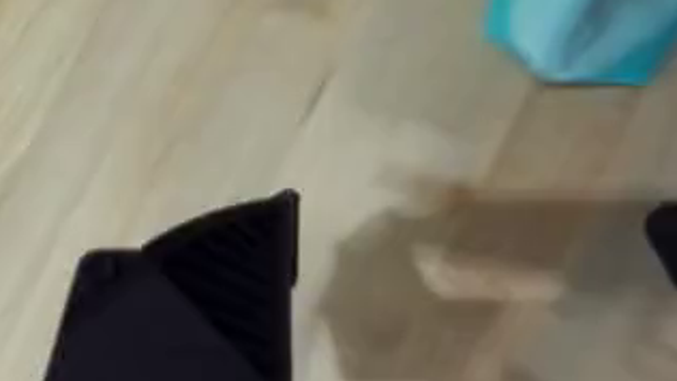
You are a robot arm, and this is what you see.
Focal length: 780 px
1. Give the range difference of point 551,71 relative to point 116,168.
-0.082 meters
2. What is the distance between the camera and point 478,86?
0.371 meters
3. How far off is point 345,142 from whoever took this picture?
0.381 meters
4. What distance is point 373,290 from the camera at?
0.365 meters
